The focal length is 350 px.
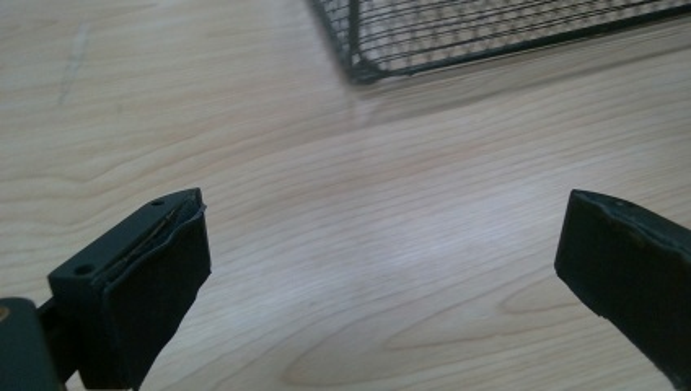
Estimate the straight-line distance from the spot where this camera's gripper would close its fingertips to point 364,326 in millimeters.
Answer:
56

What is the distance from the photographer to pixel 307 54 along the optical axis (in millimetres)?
237

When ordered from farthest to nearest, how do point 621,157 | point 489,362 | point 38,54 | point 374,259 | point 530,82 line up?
1. point 38,54
2. point 530,82
3. point 621,157
4. point 374,259
5. point 489,362

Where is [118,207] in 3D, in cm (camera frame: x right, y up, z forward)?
(-11.3, -0.6, 17.5)

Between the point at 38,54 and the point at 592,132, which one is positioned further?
the point at 38,54

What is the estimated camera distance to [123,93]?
0.721ft

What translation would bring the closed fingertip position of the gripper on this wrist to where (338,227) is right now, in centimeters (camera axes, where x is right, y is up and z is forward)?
(-1.3, -0.9, 5.5)

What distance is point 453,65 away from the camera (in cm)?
22.8

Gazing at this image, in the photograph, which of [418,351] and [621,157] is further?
[621,157]

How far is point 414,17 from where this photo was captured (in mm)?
251

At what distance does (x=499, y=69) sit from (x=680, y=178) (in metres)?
0.112

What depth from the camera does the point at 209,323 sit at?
14.5cm

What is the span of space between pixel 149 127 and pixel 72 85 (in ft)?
0.236

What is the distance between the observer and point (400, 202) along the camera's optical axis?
17.4cm

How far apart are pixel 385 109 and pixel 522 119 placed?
0.079 meters

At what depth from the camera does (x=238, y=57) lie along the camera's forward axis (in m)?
0.237

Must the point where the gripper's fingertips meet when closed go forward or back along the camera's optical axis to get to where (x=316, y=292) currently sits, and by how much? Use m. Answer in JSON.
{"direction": "forward", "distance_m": 0.039}

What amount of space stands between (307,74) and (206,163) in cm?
8.7

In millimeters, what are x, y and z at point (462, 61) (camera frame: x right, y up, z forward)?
(77, 87, 228)

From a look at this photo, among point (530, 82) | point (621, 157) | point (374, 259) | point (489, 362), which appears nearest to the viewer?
point (489, 362)

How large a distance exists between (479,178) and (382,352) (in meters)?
0.099

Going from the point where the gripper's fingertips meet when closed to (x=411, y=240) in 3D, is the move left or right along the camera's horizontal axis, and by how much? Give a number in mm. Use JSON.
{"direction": "right", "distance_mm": 21}

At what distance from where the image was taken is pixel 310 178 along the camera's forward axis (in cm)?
18.3

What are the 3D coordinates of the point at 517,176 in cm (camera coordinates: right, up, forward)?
(8.9, 0.9, 18.1)

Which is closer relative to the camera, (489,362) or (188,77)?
(489,362)

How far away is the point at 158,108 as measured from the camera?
0.696 ft

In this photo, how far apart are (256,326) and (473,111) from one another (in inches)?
6.47
